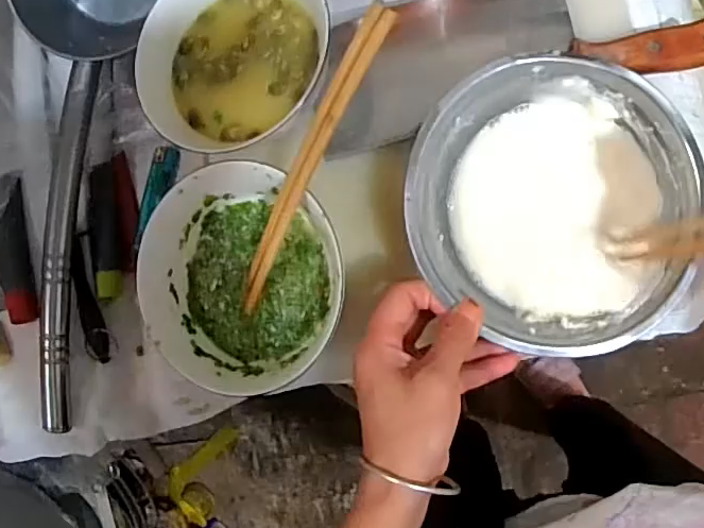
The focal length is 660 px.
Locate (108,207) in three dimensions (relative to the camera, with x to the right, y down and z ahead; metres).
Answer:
(-0.197, -0.039, 0.489)

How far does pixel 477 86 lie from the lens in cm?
38.1

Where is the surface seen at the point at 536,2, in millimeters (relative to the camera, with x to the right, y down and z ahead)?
(121, -186, 423)

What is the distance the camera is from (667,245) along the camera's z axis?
0.375 metres

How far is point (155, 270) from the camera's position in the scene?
0.415m

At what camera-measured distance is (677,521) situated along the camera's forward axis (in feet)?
1.020

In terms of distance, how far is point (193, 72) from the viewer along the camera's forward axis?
1.446 ft

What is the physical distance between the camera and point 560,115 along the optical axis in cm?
40.2

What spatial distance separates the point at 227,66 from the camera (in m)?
0.436

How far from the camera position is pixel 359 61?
33.3cm

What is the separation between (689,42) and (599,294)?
18.7 centimetres

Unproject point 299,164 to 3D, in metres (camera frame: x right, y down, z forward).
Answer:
(-0.032, -0.055, 0.375)

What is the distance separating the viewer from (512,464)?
121.7 cm
